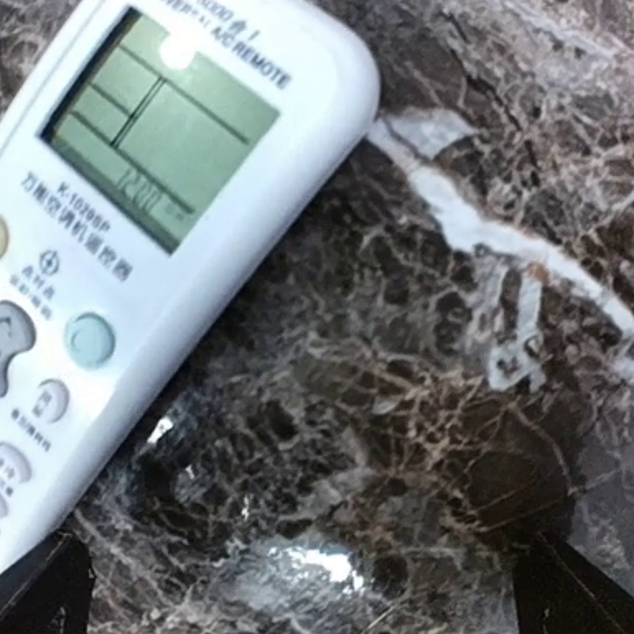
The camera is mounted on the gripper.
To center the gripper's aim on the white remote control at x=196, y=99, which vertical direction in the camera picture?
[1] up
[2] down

[1] up

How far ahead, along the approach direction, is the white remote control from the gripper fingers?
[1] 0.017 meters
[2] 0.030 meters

[1] 0.017 meters

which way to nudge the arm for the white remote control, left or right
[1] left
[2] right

[1] left

